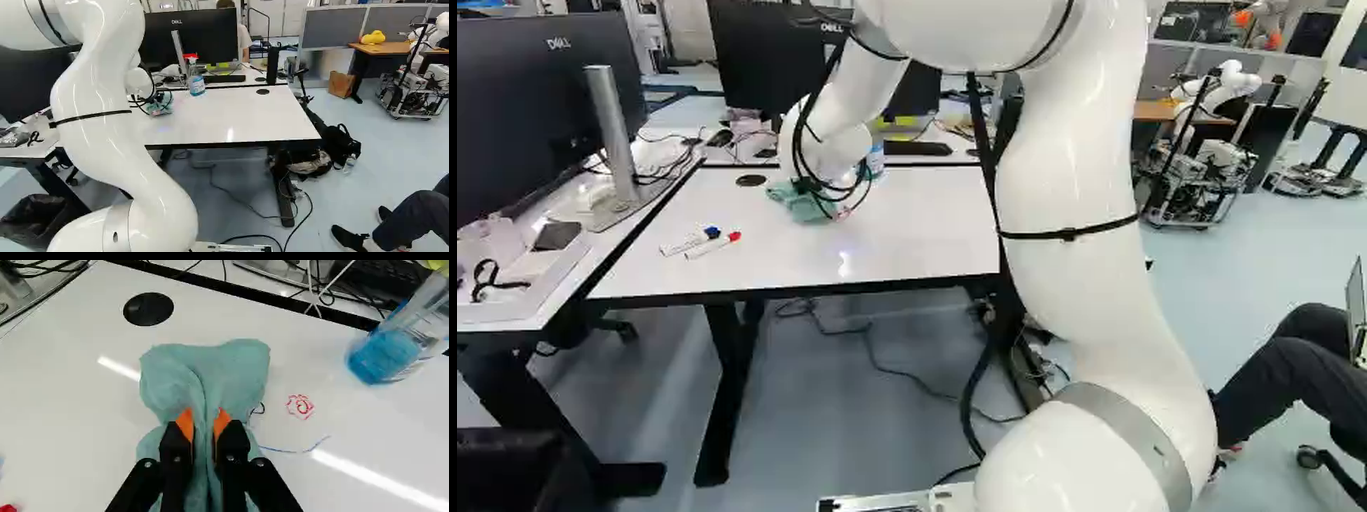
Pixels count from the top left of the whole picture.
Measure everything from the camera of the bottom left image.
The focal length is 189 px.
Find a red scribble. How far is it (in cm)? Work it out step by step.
Position in the image: (301, 406)
Opposite edges: (288, 400), (312, 412)
Size in the image = sqrt((312 - 288)^2 + (412 - 400)^2) = 27 px
Real size: about 3.3 cm
Distance = focal length * real size / size in the image = 189 * 3.3 / 27 = 23.1 cm
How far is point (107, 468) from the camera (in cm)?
21.0
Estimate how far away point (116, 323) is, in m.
0.323
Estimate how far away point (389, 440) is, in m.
0.225
